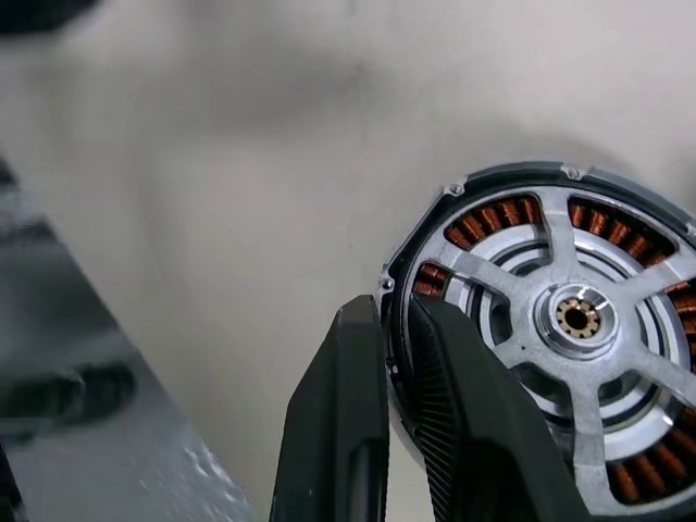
- Given the motor housing @ <544, 327> and the spot at pixel <256, 300>, return the one closer to the camera.
- the motor housing @ <544, 327>
- From this vantage point, how far off is the spot at pixel <674, 306>?
- 0.097 m
- How far are the motor housing @ <544, 327> and the spoked rotor @ <576, 318> from each other?
- 0.008 m
- Tell me if the spot at pixel <184, 22> is farther away than the spoked rotor @ <576, 318>. Return a boolean.
- true
- Say the depth of the spot at pixel <670, 393>.
- 0.088 m
- Distance of the spot at pixel <670, 393> relative to the spot at pixel <356, 60>?
- 0.138 m
- which is deeper the spot at pixel <541, 325> or the spot at pixel <356, 60>
- the spot at pixel <356, 60>
